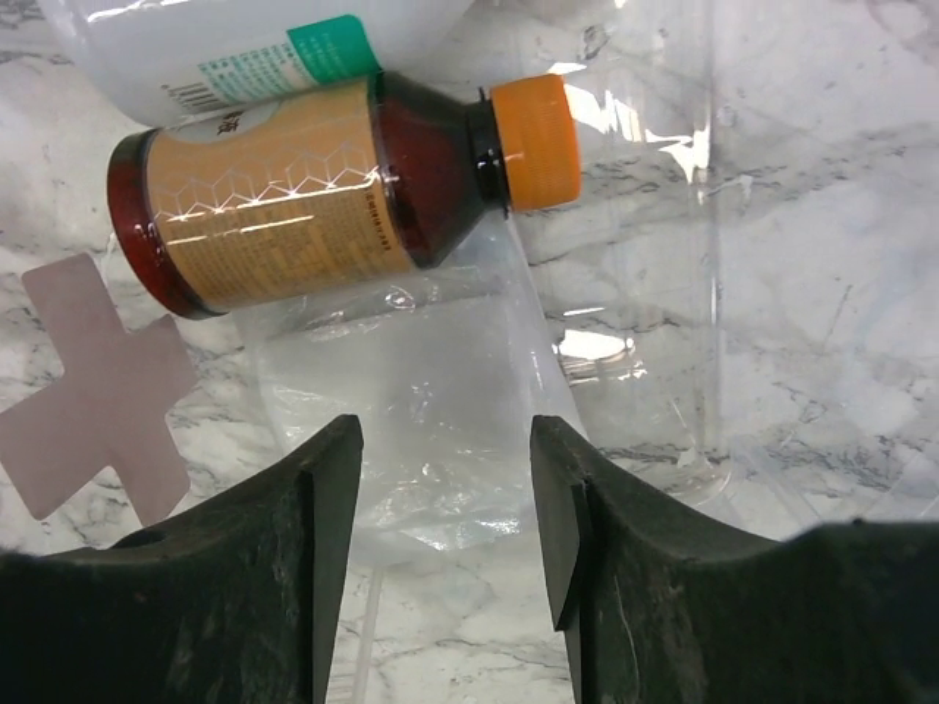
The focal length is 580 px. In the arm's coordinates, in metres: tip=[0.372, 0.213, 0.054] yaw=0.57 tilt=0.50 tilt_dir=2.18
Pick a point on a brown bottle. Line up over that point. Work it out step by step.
Brown bottle: at (360, 179)
Where the gripper would land: (450, 369)
Gap right in the picture ≈ -0.016 m
Gap up in the picture ≈ 0.062 m
Picture right, in the arm's axes = (cos(yaw), sin(yaw)) = (cos(0.57), sin(0.57)) = (0.842, 0.540)
Picture up, in the arm's axes = (-sin(yaw), cos(yaw)) = (-0.540, 0.842)
Move = gap right × picture right + gap up × picture up = -0.016 × (0.842, 0.540) + 0.062 × (-0.540, 0.842) = (-0.047, 0.044) m
New position = tip + move = (0.372, 0.213) + (-0.047, 0.044) = (0.325, 0.257) m
Length of the move = √((-0.047)² + 0.044²) = 0.064 m
Lined up to begin with (within 0.02 m)? 0.064 ≥ 0.02, so no
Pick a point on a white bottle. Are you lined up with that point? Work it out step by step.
White bottle: at (170, 59)
Where the gripper would land: (450, 369)
Gap right in the picture ≈ -0.052 m
Gap up in the picture ≈ 0.084 m
Picture right, in the arm's axes = (cos(yaw), sin(yaw)) = (cos(0.57), sin(0.57)) = (0.842, 0.540)
Picture up, in the arm's axes = (-sin(yaw), cos(yaw)) = (-0.540, 0.842)
Move = gap right × picture right + gap up × picture up = -0.052 × (0.842, 0.540) + 0.084 × (-0.540, 0.842) = (-0.089, 0.043) m
New position = tip + move = (0.372, 0.213) + (-0.089, 0.043) = (0.283, 0.256) m
Length of the move = √((-0.089)² + 0.043²) = 0.099 m
Lined up (within 0.02 m)? 0.099 ≥ 0.02, so no
